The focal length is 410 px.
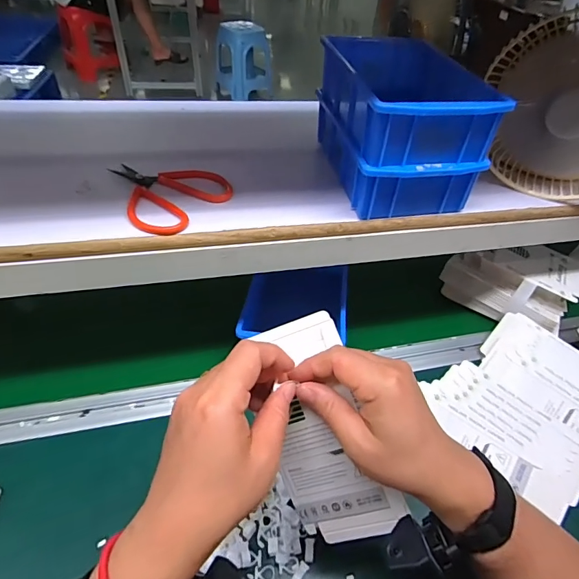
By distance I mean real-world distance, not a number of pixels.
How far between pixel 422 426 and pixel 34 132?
2.129ft

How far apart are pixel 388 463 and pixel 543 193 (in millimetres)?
364

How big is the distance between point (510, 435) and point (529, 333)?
0.491 feet

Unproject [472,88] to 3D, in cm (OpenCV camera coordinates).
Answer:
(18.1, -19.7, 36.7)

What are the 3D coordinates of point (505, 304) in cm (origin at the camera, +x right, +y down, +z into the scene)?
(31.8, 2.2, 57.7)

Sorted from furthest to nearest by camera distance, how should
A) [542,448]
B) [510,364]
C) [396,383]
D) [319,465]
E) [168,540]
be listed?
1. [510,364]
2. [542,448]
3. [319,465]
4. [396,383]
5. [168,540]

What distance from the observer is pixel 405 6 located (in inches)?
37.83

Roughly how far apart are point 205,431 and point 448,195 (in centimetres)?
30.8

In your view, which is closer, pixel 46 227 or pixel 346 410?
pixel 346 410

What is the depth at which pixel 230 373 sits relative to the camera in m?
0.259

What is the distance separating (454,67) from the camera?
0.386 m

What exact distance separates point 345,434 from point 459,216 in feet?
0.847

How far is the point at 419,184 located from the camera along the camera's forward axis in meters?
0.374

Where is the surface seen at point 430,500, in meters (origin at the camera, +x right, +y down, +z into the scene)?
(0.095, 0.138, 0.279)

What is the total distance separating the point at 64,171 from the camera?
657 mm

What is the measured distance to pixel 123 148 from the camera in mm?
672

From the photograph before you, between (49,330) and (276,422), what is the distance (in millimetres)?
702

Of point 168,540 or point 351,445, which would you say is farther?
point 351,445

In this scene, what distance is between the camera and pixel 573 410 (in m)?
0.478

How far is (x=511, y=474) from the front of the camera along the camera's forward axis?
446 millimetres

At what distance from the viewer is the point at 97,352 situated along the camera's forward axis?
89.0 cm

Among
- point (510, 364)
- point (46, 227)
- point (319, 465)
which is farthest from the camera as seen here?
point (46, 227)
